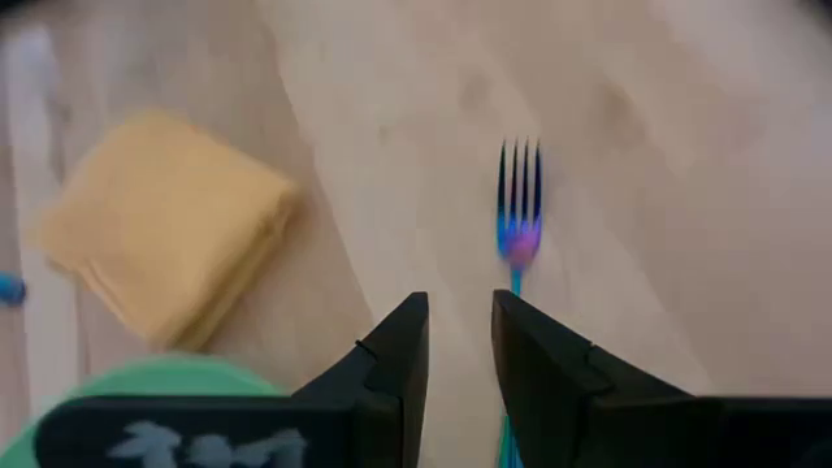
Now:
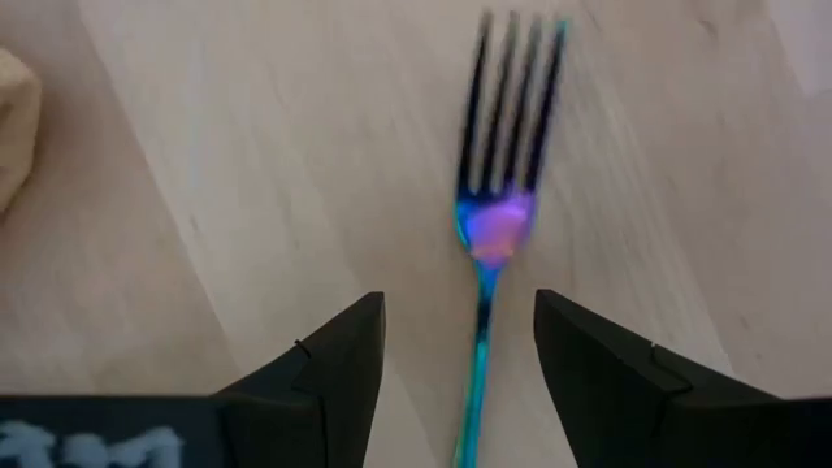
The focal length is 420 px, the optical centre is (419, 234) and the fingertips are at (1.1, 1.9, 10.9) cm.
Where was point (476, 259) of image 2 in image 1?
[509, 262]
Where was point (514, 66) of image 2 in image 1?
[519, 162]
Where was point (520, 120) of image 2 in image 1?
[525, 187]
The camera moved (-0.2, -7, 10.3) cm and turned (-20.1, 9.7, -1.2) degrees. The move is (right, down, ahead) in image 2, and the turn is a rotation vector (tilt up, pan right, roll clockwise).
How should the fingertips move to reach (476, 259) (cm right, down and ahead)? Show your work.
Same point in image 1: (509, 262)
Lens distortion: small
With the camera's turn undone = (509, 262) rotated by (20.1, -9.7, 1.2) degrees = (439, 113)
Shift in y = 113 - 259 = -146 px
Pixels from centre = 113 - 234 = -121 px
Depth = (focal length * move down - pixels from centre * move ahead) / shift = (420 * (-7) - (-121) * 10.3) / (-146) = (-2940 - (-1246.3)) / (-146) = -1693.7 / (-146) = 11.6 cm
Right of the camera = (x - centre x) * depth / focal length = (476 - 419) * 11.6 / 420 = 1.6 cm
Down from the camera = (y - centre y) * depth / focal length = (259 - 234) * 11.6 / 420 = 0.7 cm
Offset = (right, down, depth) - fingertips = (1.6, 0.7, 11.6) - (1.1, 1.9, 10.9) = (0.5, -1.2, 0.7) cm
Between the fingers? maybe
